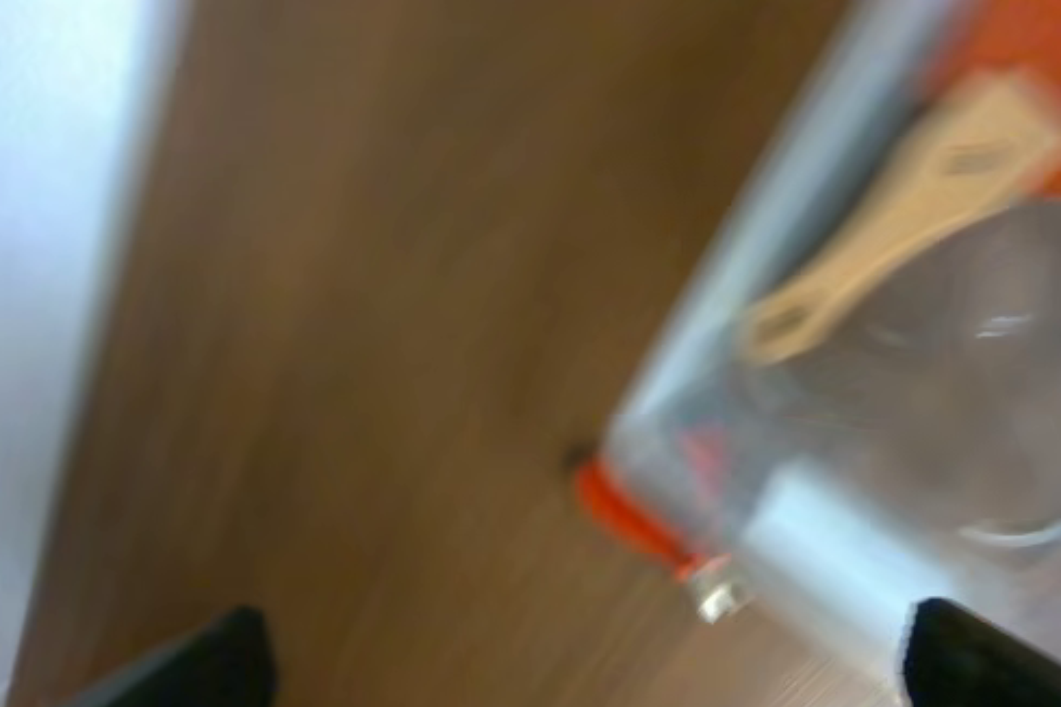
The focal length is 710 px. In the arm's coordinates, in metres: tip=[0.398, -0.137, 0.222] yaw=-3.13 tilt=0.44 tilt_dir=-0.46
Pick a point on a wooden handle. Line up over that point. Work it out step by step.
Wooden handle: at (999, 135)
Going straight down, the gripper lands at: (796, 351)
Gap right in the image ≈ 0.060 m
Gap up in the image ≈ 0.079 m
Image right, in the arm's axes = (cos(yaw), sin(yaw)) = (cos(-3.13), sin(-3.13)) = (-1.000, -0.012)
Image up, in the arm's axes = (-sin(yaw), cos(yaw)) = (0.012, -1.000)
Move = gap right * image right + gap up * image up = 0.060 * (-1.000, -0.012) + 0.079 * (0.012, -1.000) = (-0.059, -0.080) m
New position = tip + move = (0.398, -0.137) + (-0.059, -0.080) = (0.339, -0.217) m
Length of the move = sqrt((-0.059)^2 + (-0.080)^2) = 0.099 m
Lined up before the move (within 0.02 m)? 0.099 >= 0.02, so no
